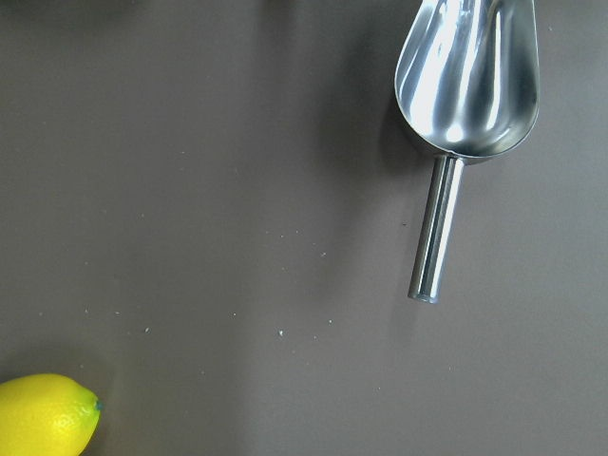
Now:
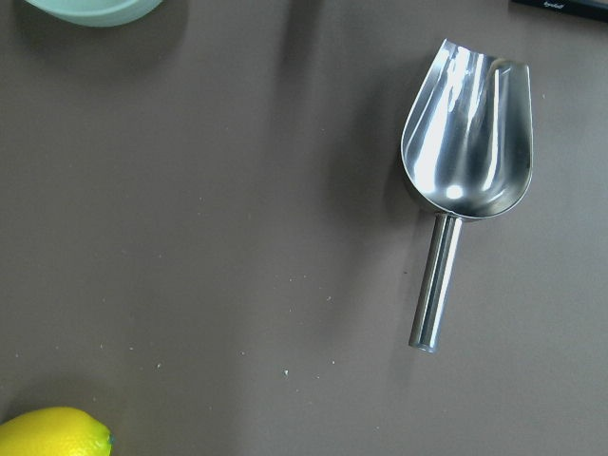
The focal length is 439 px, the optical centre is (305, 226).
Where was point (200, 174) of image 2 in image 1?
[182, 126]
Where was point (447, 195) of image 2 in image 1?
[447, 137]
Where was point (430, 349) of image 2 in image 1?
[431, 299]
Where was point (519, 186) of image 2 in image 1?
[525, 123]
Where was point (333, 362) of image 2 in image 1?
[331, 321]
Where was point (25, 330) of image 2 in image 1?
[6, 296]
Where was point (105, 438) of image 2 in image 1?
[92, 404]
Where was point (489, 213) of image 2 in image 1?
[493, 153]
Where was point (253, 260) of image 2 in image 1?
[241, 216]
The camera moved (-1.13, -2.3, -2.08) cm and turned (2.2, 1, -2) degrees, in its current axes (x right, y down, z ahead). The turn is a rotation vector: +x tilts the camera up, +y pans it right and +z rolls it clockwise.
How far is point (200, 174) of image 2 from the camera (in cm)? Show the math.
In image 1: (182, 126)
Lens distortion: small
Without the rotation = (182, 126) rotated by (-2.2, -1, 2) degrees = (178, 139)
Parallax in y = 139 - 174 = -35 px
Pixels from centre = 139 - 226 = -87 px
Depth = (focal length * move down - pixels from centre * move ahead) / parallax = (439 * (-2.3) - (-87) * (-2.08)) / (-35) = (-1009.7 - 180.96) / (-35) = -1190.66 / (-35) = 34.0 cm
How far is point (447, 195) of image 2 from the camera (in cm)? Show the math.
In image 1: (447, 137)
Lens distortion: small
Without the rotation = (447, 137) rotated by (-2.2, -1, 2) degrees = (440, 160)
Parallax in y = 160 - 195 = -35 px
Pixels from centre = 160 - 226 = -66 px
Depth = (focal length * move down - pixels from centre * move ahead) / parallax = (439 * (-2.3) - (-66) * (-2.08)) / (-35) = (-1009.7 - 137.28) / (-35) = -1146.98 / (-35) = 32.8 cm
